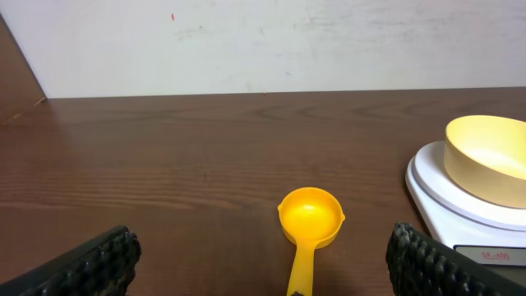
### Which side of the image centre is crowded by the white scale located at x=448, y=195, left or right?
right

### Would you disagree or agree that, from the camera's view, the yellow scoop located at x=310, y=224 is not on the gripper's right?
disagree

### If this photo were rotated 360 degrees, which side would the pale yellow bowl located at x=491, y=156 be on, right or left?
right

